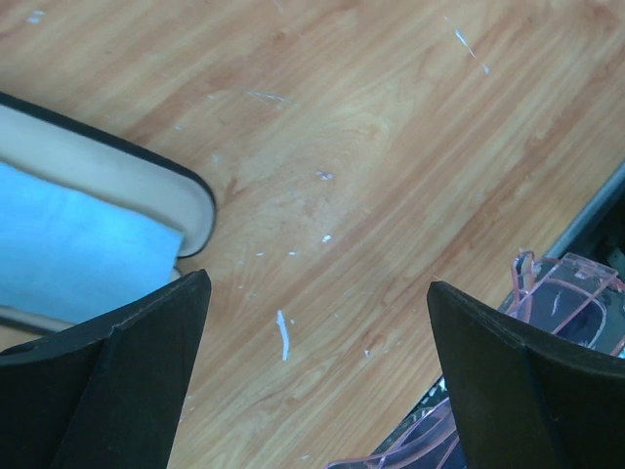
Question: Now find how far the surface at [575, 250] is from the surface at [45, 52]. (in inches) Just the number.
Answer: 16.0

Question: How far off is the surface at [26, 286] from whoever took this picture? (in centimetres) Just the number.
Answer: 20.0

